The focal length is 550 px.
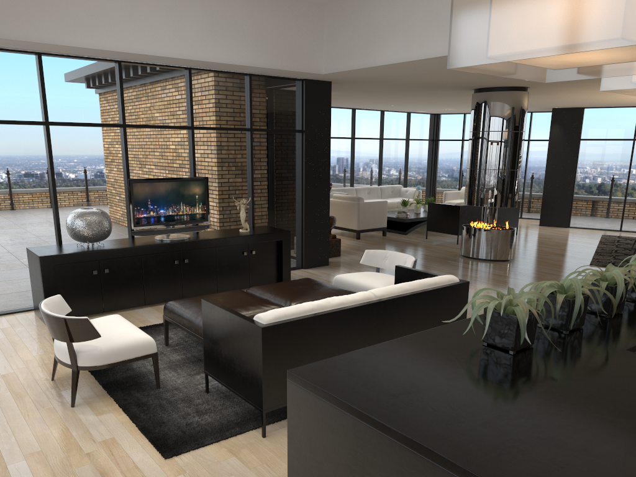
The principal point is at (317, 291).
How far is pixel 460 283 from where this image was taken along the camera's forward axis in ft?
14.7

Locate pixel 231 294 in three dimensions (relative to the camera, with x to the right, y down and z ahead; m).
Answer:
(-0.80, 0.03, 5.11)

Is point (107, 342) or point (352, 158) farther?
point (352, 158)

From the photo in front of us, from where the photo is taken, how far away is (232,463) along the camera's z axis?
3.24 meters

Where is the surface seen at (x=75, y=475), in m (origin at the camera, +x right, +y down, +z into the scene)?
(-1.37, 1.05, 3.11)

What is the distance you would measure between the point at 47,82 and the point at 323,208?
4010 mm

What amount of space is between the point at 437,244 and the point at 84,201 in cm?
665

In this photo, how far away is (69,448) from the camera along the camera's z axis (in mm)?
3385

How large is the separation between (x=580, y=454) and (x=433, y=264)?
24.8 feet

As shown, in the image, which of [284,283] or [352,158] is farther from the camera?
[352,158]

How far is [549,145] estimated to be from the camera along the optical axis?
12.9 m

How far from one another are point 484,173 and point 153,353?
6.59 meters

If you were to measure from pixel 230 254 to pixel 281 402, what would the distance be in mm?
3598

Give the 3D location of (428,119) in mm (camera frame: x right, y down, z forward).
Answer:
(3054, -4750, 15187)

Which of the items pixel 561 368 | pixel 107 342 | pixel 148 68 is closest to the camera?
pixel 561 368

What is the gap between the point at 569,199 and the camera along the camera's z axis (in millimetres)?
12901

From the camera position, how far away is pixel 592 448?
1412 millimetres

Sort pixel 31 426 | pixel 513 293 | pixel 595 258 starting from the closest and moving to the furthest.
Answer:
pixel 513 293 < pixel 31 426 < pixel 595 258

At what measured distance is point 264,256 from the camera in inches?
282

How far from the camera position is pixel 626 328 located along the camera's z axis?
7.77 feet

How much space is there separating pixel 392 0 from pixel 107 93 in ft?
11.1

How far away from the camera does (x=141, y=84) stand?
644 centimetres

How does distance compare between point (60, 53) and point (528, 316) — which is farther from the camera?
point (60, 53)
